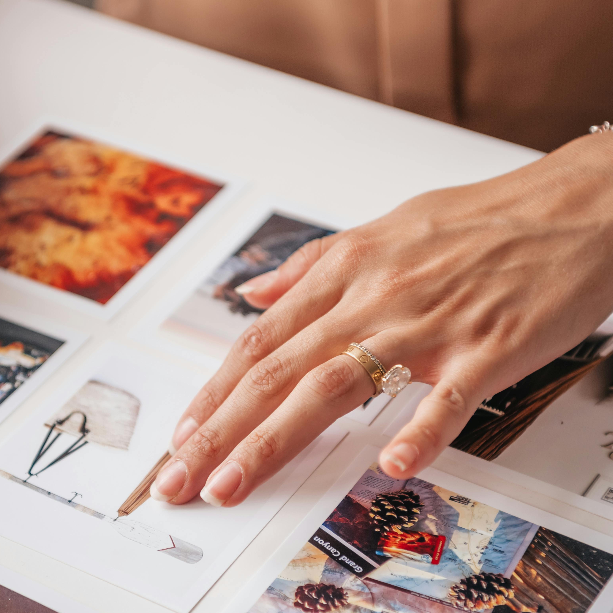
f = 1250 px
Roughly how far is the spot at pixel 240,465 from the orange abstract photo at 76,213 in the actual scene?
14.2 cm
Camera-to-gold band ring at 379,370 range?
35.0 cm
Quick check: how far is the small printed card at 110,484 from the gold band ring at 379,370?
8.2 cm
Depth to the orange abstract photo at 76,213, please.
44.2 cm
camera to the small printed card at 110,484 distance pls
35.1 cm
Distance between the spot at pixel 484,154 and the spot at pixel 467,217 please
8.1 cm
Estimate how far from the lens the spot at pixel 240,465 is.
33.9 cm
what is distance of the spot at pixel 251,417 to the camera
35.3 cm
